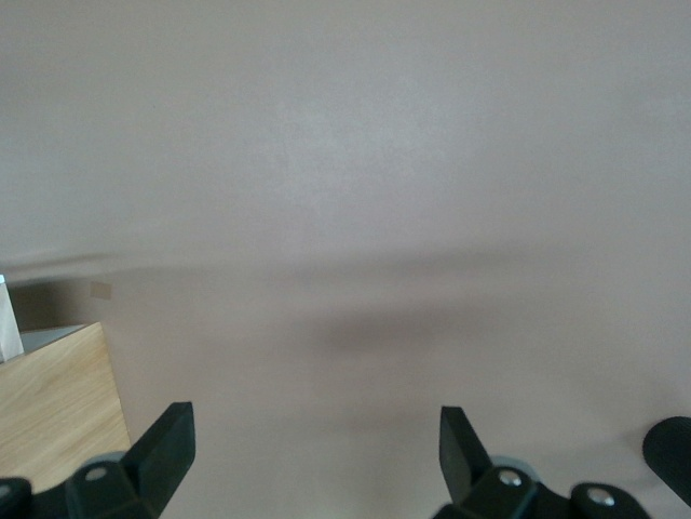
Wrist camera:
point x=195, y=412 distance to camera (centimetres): 60
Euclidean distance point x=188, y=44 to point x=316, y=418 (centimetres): 52
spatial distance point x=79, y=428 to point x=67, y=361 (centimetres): 9
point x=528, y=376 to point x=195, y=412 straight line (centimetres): 47
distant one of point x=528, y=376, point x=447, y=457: point x=528, y=376
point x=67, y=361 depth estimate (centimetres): 51
